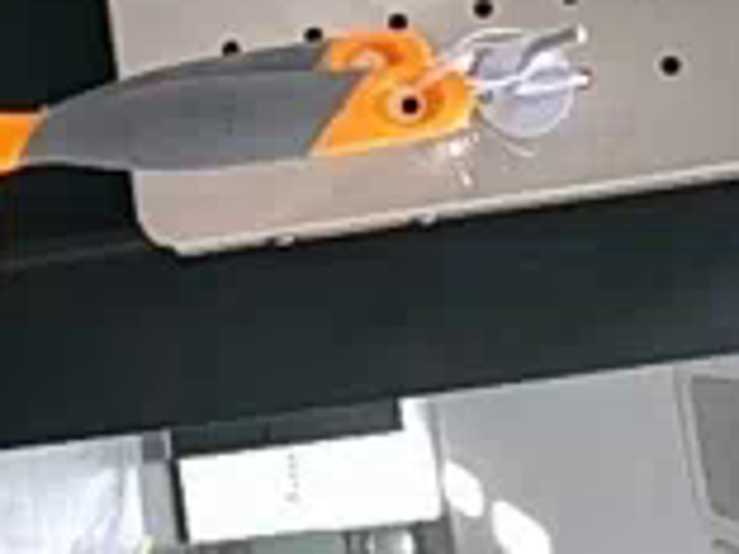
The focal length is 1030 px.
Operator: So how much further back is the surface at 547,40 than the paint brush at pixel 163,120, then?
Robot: 10.7 cm
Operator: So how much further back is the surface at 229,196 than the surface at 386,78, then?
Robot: 8.8 cm
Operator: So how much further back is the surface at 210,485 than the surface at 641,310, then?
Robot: 373.5 cm
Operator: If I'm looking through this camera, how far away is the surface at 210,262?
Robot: 38.3 cm
